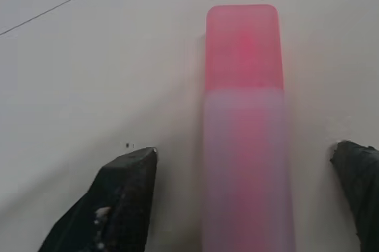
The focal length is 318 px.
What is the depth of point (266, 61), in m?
0.10
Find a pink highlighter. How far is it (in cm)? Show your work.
Location: (247, 170)
Edge pixels: (203, 162), (287, 162)
Apparent size = 287 - 203 = 84 px
Real size ≈ 2.4 cm
Depth = focal length * real size / apparent size = 318 * 2.4 / 84 = 9.1 cm
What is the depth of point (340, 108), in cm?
11.1
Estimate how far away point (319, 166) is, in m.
0.10
